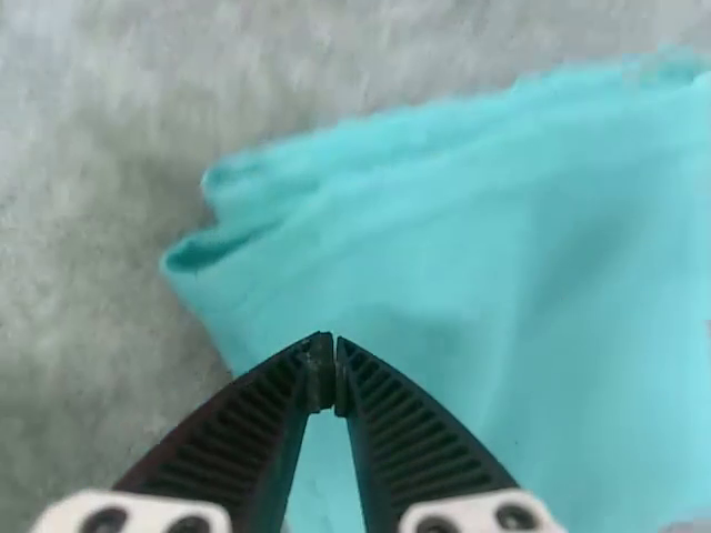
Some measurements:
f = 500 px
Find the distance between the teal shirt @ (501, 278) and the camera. 16.4 cm
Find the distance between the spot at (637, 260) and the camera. 16.7 cm
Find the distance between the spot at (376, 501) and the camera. 8.1 cm
